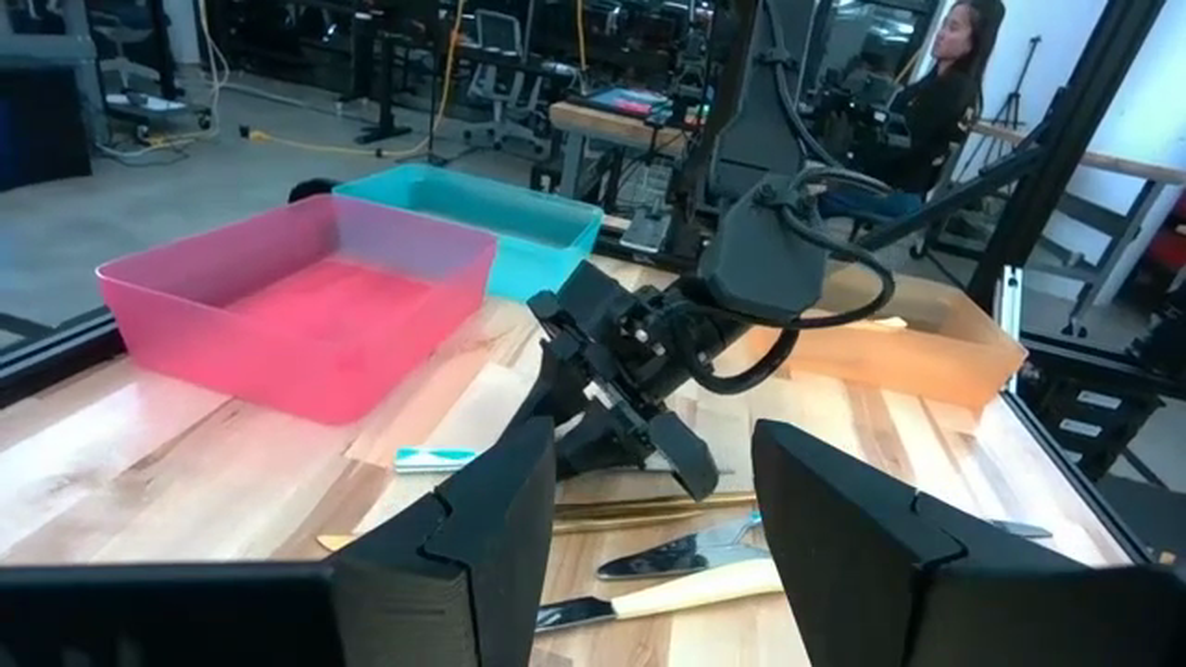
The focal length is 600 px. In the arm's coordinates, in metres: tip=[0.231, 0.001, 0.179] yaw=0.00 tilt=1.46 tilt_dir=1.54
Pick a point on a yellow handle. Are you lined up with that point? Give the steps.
Yellow handle: pixel (744, 580)
Going straight down, the gripper lands: below the image
Offset right in the image ≈ 0.103 m
Offset up in the image ≈ 0.136 m
Image right, in the arm's axes = (cos(yaw), sin(yaw)) = (cos(0.00), sin(0.00)) = (1.000, 0.000)
Image up, in the arm's axes = (-sin(yaw), cos(yaw)) = (0.000, 1.000)
Move = offset right · image right + offset up · image up = 0.103 · (1.000, 0.000) + 0.136 · (0.000, 1.000) = (0.103, 0.136) m
Target = tip + move = (0.231, 0.001) + (0.103, 0.136) = (0.334, 0.137) m
Distance to move = √(0.103² + 0.136²) = 0.171 m
Lined up (within 0.02 m)? 0.171 ≥ 0.02, so no
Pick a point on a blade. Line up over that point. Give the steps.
Blade: pixel (586, 610)
Going straight down, the gripper lands: below the image
Offset right in the image ≈ 0.021 m
Offset up in the image ≈ 0.113 m
Image right, in the arm's axes = (cos(yaw), sin(yaw)) = (cos(0.00), sin(0.00)) = (1.000, 0.000)
Image up, in the arm's axes = (-sin(yaw), cos(yaw)) = (0.000, 1.000)
Move = offset right · image right + offset up · image up = 0.021 · (1.000, 0.000) + 0.113 · (0.000, 1.000) = (0.021, 0.113) m
Target = tip + move = (0.231, 0.001) + (0.021, 0.113) = (0.252, 0.114) m
Distance to move = √(0.021² + 0.113²) = 0.115 m
Lined up before moving (within 0.02 m)? 0.115 ≥ 0.02, so no
